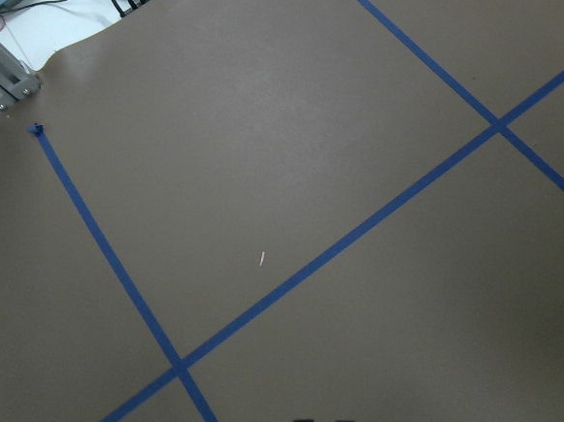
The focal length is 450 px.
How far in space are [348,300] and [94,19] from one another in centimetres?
59.6

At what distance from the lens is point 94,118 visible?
524 mm

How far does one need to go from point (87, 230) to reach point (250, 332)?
20.7 cm

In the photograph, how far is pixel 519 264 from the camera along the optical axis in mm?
409

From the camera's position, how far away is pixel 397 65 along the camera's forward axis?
1.616ft

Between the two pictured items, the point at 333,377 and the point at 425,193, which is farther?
the point at 425,193

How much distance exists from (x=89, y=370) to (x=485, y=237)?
1.299 ft

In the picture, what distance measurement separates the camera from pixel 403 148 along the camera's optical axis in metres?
0.46

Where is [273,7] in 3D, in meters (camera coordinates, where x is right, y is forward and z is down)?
(-0.011, 0.542, -0.248)

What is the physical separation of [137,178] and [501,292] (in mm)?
382

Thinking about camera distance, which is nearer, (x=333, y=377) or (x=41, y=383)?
(x=333, y=377)

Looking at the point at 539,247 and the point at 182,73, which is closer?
the point at 539,247

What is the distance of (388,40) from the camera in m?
0.51

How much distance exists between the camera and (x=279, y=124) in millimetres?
489

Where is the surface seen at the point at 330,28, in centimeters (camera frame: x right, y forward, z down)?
(5.7, 52.0, -21.3)

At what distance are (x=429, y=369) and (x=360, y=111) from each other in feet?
0.87

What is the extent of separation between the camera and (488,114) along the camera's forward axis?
0.46 metres

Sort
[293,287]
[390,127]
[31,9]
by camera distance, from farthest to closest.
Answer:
[31,9], [390,127], [293,287]

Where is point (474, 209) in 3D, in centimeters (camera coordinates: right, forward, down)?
(18.5, 43.1, -0.2)

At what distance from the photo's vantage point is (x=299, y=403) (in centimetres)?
39.8

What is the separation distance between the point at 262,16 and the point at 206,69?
97 millimetres

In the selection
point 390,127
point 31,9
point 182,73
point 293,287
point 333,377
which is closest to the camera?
point 333,377

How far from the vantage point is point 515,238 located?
0.42 meters
